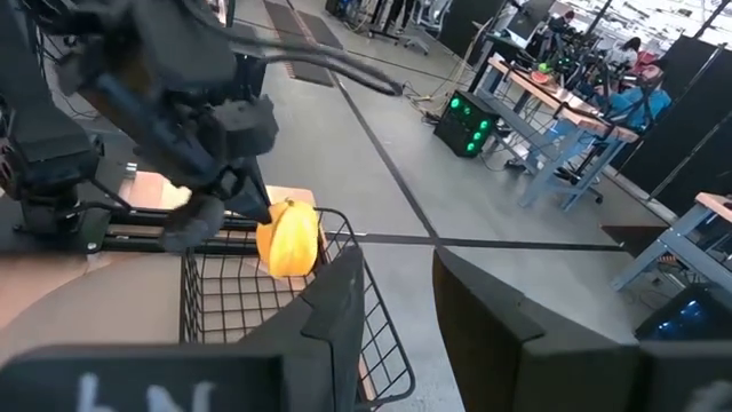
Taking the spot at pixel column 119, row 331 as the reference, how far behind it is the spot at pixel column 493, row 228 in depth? Approx. 218.8 centimeters.
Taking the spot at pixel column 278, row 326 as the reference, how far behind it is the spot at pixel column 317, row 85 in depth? Approx. 372.9 centimeters.
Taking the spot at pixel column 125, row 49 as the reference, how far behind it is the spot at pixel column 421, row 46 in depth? Approx. 553.7 centimeters.
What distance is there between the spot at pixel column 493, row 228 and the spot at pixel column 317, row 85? Approx. 229.7 centimeters.
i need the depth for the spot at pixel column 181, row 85 Approx. 26.7 centimeters.
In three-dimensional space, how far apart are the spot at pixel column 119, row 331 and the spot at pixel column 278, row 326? Approx. 47.9 centimeters.
